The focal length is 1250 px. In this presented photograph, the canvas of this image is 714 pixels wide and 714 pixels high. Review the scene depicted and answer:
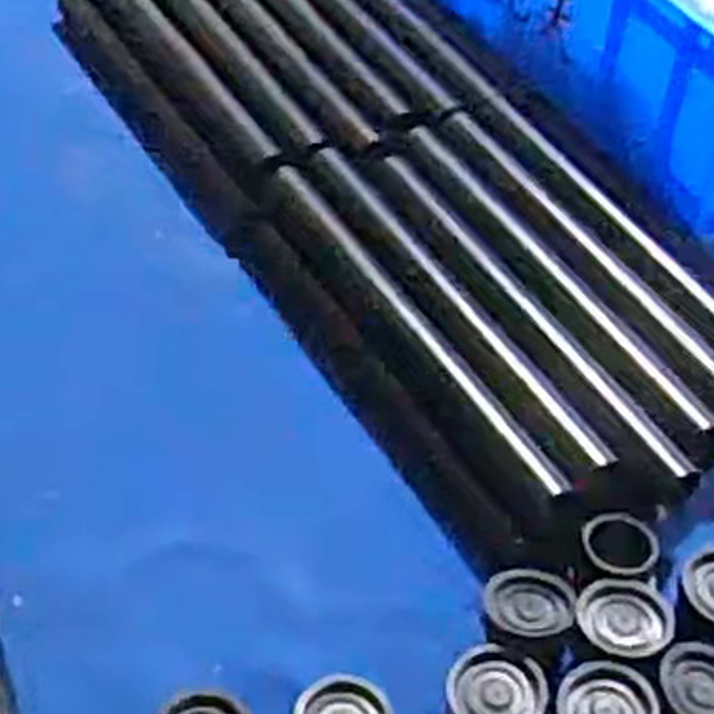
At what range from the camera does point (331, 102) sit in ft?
2.11

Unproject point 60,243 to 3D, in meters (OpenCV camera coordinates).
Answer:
(-0.146, -0.056, 0.610)

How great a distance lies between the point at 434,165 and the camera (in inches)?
24.54

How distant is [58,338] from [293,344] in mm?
110

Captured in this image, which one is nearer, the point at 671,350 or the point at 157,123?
the point at 671,350

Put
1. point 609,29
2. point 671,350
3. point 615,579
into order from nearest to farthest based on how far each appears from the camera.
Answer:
point 615,579 < point 671,350 < point 609,29

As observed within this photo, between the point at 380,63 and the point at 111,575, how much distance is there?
31.5cm

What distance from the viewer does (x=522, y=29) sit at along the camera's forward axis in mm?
707

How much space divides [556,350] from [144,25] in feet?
1.01

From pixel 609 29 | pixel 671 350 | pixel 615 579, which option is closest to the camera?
pixel 615 579

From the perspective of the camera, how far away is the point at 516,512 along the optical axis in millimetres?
510

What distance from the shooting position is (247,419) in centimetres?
57.1

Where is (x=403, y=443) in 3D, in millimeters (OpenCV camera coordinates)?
(20, 38, 549)

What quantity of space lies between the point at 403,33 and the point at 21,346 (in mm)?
285

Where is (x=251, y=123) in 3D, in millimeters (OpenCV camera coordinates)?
(-55, -121, 636)

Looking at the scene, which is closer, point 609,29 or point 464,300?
point 464,300

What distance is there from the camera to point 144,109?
669mm

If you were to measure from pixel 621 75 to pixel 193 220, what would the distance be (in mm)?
233

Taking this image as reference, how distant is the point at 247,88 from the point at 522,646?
331 millimetres

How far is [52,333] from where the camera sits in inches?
22.97

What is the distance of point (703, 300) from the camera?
58.0 cm

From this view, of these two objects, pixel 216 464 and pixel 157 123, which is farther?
pixel 157 123

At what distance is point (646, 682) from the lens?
1.510ft
